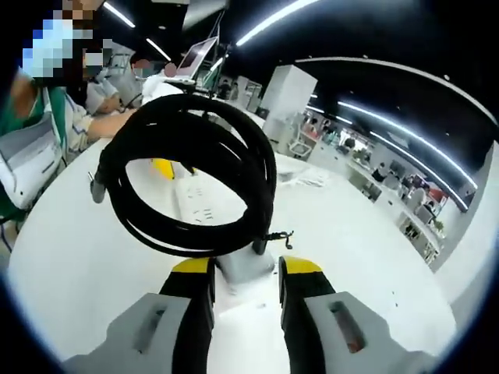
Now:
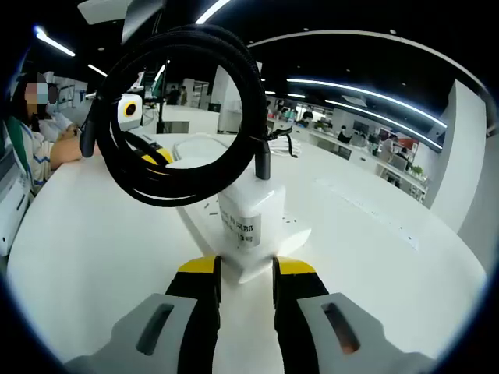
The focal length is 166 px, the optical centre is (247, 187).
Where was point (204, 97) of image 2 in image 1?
[255, 99]
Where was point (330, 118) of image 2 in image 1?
[371, 151]
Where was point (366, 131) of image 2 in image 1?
[401, 173]
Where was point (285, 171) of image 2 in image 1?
[307, 203]
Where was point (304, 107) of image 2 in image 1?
[348, 133]
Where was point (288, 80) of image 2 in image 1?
[338, 103]
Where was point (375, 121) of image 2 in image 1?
[412, 165]
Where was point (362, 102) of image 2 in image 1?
[404, 142]
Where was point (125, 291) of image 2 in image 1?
[133, 280]
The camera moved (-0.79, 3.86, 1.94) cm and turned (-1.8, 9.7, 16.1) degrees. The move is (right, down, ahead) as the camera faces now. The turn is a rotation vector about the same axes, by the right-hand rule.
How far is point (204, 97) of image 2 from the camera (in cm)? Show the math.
Match in image 1: (255, 99)
Lens distortion: too large to triangulate
Depth ~ 448.5 cm
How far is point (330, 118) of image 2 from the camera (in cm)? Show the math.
Match in image 1: (371, 151)
Lens distortion: too large to triangulate
Depth ~ 415.9 cm
